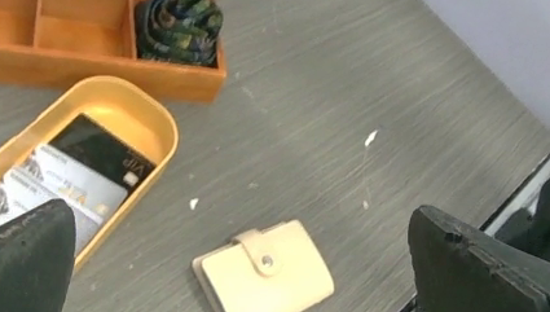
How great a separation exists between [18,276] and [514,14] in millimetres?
797

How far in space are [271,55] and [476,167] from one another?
0.912ft

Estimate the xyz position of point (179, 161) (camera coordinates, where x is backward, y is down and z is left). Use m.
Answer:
(-0.514, 0.005, 0.089)

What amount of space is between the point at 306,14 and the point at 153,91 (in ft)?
0.832

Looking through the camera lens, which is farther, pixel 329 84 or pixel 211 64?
pixel 329 84

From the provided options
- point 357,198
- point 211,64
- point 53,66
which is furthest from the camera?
point 357,198

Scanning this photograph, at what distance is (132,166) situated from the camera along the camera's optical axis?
1.587 feet

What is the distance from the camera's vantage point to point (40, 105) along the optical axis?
48.7cm

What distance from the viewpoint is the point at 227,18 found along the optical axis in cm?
63.7

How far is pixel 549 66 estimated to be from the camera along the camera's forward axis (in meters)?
0.779

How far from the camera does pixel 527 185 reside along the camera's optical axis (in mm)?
694

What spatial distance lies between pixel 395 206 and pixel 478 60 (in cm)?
31.6

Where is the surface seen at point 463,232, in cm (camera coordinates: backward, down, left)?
(-11.6, 1.5, -3.8)

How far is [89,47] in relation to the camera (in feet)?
1.750

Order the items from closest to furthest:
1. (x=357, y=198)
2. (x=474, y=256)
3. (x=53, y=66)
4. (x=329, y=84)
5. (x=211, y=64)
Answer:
1. (x=474, y=256)
2. (x=53, y=66)
3. (x=211, y=64)
4. (x=357, y=198)
5. (x=329, y=84)

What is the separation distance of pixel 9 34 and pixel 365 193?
1.242 feet

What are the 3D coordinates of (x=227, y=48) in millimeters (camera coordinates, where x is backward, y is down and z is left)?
(-612, -118, 53)

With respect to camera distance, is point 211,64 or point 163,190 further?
point 211,64

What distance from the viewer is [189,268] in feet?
1.526

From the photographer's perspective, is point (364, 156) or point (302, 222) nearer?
point (302, 222)

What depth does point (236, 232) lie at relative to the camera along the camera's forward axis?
0.500 meters

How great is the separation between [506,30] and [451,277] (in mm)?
759

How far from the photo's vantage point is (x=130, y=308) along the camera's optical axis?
429 mm
